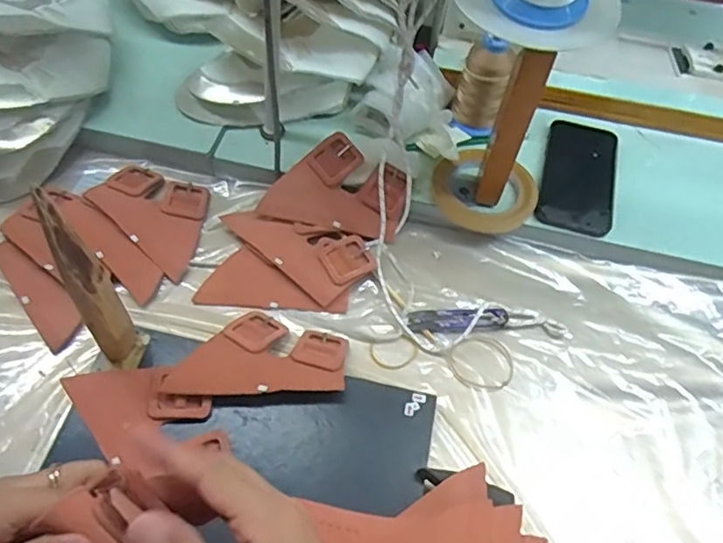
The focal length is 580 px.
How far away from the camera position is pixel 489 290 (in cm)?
61.2

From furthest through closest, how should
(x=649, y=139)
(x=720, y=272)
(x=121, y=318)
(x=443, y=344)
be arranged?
(x=649, y=139)
(x=720, y=272)
(x=443, y=344)
(x=121, y=318)

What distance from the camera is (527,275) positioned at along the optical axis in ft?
2.044

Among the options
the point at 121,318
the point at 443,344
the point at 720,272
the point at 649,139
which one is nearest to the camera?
the point at 121,318

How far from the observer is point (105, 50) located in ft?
2.199

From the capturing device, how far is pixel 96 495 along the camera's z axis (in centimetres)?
27.0

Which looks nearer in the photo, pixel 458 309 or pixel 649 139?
pixel 458 309

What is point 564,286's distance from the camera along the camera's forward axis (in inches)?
24.28

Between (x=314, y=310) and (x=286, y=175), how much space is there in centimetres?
15.4

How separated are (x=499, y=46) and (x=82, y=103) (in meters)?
0.468

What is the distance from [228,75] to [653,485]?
59.9 centimetres

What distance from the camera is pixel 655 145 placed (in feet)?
2.293

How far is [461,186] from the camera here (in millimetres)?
654

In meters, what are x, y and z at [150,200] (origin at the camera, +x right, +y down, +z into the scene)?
(-0.231, -0.078, 0.624)

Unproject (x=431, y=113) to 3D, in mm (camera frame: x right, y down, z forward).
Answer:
(78, -178, 655)

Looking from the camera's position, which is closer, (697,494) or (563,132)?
(697,494)

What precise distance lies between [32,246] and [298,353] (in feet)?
0.976

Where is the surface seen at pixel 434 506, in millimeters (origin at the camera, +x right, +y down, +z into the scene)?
(56, 183, 455)

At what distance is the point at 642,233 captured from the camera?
25.09 inches

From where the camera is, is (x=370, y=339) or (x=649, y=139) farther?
(x=649, y=139)

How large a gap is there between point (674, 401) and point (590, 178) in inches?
10.08

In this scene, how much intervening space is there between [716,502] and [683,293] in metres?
0.205

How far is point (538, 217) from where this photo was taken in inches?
24.98
